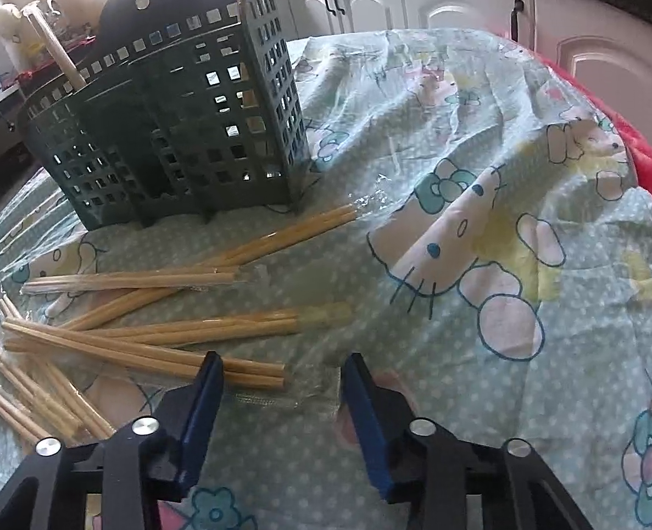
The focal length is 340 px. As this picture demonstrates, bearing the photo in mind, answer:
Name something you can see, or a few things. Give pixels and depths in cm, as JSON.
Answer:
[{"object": "cloth-covered worktop", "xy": [479, 150], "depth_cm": 19.7}, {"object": "green basket", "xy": [188, 128], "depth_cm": 15.3}]

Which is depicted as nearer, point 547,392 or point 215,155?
point 547,392

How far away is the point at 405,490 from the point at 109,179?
0.742 ft

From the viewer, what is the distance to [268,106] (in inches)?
5.64

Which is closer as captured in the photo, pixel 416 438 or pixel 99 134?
pixel 416 438

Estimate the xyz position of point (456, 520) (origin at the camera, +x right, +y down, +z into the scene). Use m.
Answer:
(0.027, 0.048, 0.048)

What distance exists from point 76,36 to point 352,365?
202.8 centimetres

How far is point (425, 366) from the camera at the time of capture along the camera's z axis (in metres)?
0.119

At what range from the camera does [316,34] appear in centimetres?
117.6

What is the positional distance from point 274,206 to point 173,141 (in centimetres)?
6.9

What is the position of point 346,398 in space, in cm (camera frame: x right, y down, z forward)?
(0.8, 4.5, 10.8)

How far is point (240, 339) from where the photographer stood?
13.7 centimetres

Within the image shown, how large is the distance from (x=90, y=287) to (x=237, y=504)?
6.08 inches

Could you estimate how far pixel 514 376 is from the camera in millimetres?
109

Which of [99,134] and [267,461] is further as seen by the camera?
[99,134]

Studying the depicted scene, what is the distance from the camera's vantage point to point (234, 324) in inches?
5.48

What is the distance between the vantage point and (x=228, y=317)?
144 mm

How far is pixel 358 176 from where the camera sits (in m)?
0.199
